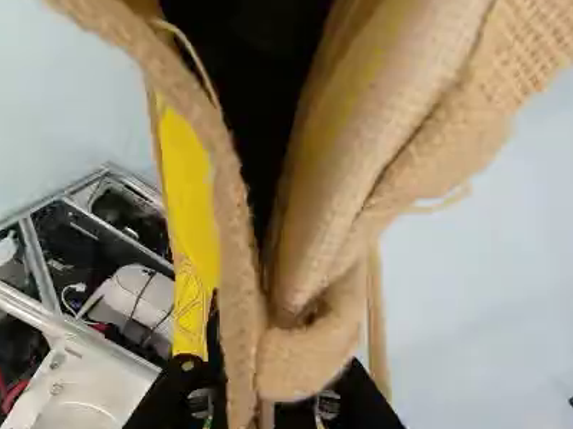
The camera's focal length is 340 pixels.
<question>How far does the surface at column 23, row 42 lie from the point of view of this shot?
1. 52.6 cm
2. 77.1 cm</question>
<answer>2</answer>
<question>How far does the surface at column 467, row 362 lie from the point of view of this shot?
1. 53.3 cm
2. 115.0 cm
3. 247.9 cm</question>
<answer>2</answer>
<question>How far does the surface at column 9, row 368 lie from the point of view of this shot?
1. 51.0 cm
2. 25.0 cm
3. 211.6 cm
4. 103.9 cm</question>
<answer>1</answer>
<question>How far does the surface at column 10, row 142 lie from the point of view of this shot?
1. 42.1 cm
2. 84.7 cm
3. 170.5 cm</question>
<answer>2</answer>
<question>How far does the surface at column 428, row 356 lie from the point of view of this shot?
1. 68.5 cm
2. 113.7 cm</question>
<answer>2</answer>
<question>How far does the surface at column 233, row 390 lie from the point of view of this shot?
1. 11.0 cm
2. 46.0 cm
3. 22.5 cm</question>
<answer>1</answer>
